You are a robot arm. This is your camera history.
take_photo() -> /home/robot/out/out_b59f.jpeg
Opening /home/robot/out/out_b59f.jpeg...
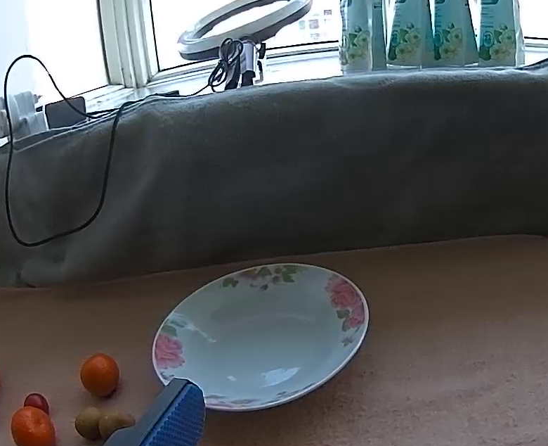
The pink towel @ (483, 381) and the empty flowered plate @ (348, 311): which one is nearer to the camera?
the pink towel
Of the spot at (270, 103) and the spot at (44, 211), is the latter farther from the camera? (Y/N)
Y
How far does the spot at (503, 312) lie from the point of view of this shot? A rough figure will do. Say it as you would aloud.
three hundred twenty-three millimetres
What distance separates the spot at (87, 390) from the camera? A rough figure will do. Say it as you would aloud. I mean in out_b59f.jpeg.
three hundred forty-seven millimetres
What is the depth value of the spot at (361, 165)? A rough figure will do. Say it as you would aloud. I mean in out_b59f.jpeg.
four hundred five millimetres
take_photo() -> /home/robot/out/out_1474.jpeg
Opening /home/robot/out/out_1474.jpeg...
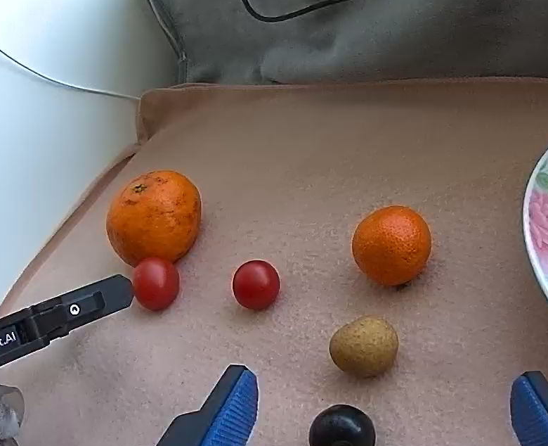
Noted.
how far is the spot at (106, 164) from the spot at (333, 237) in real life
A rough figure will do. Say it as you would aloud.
three hundred thirty-four millimetres
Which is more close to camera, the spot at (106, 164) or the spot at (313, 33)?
the spot at (313, 33)
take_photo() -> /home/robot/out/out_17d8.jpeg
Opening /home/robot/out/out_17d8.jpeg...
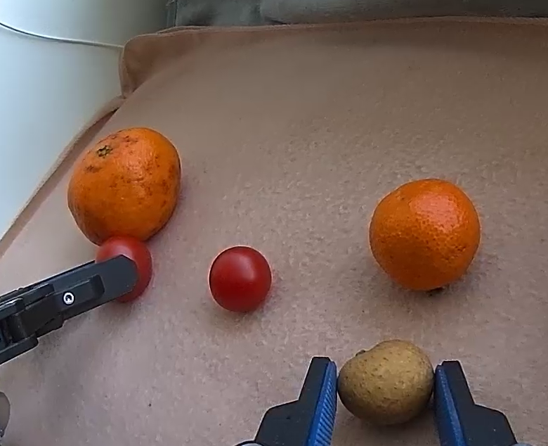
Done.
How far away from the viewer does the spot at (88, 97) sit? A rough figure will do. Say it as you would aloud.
four hundred millimetres
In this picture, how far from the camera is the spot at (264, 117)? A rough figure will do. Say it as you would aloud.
two hundred fifty-eight millimetres
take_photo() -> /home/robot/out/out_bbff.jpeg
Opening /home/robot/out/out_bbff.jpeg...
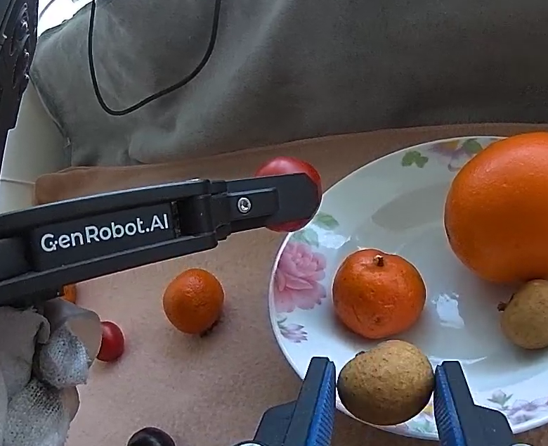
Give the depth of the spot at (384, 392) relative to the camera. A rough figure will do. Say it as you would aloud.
one hundred six millimetres
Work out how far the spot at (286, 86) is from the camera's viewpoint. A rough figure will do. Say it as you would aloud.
two hundred ninety-seven millimetres
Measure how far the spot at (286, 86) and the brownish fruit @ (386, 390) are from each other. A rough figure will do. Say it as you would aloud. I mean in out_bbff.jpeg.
two hundred thirty-eight millimetres
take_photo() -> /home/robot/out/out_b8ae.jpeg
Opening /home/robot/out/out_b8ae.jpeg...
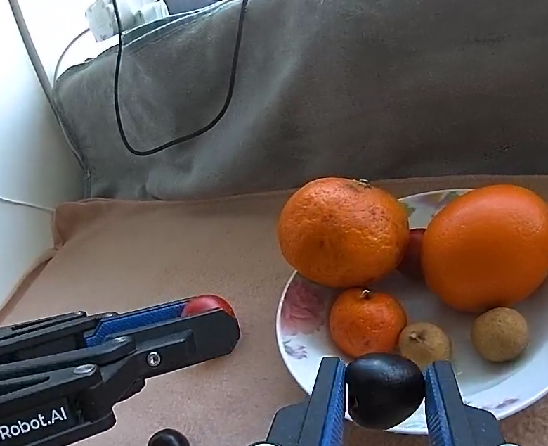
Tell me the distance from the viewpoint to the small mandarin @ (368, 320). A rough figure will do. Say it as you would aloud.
two hundred five millimetres
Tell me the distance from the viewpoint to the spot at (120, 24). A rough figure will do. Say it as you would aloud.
three hundred ninety-three millimetres
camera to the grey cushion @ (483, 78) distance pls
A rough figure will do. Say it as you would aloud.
two hundred fifty-two millimetres
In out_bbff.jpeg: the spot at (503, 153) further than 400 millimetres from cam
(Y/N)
N
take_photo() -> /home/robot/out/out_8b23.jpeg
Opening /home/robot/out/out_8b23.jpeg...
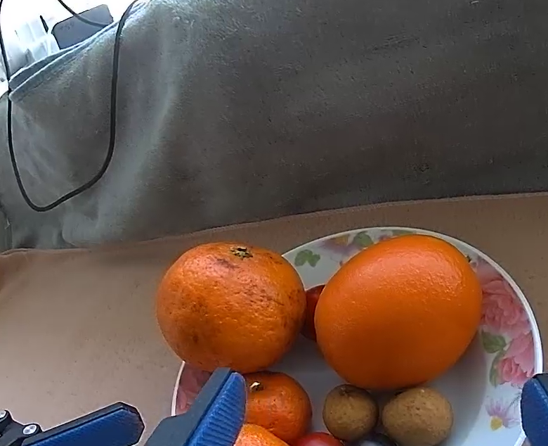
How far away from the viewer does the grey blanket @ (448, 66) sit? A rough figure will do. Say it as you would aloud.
two hundred four millimetres
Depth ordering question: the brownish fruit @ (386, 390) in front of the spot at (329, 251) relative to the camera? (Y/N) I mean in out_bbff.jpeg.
Y
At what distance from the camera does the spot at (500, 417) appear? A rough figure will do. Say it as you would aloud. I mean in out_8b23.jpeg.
one hundred thirty-six millimetres
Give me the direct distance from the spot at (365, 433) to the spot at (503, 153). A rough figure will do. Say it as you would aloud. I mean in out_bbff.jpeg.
one hundred thirty millimetres
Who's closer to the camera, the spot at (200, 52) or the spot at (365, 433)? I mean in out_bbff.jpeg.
the spot at (365, 433)
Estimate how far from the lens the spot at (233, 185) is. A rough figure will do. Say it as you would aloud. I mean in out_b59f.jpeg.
four hundred twenty-two millimetres
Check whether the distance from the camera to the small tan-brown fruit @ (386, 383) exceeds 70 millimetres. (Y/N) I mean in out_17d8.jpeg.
Y
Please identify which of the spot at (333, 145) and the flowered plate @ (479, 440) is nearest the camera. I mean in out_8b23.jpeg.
the flowered plate @ (479, 440)
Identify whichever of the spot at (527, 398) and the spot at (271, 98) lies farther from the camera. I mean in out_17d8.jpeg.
the spot at (271, 98)
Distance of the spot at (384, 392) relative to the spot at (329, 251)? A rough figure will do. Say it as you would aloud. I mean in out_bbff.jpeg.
one hundred twenty-one millimetres
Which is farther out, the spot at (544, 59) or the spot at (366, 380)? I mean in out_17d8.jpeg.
the spot at (544, 59)
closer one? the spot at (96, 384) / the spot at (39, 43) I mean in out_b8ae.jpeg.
the spot at (96, 384)
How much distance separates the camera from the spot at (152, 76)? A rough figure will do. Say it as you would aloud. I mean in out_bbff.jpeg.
three hundred sixty-one millimetres
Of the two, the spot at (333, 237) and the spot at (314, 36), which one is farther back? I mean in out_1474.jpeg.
the spot at (314, 36)
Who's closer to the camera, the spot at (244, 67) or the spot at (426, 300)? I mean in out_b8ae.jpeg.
the spot at (426, 300)
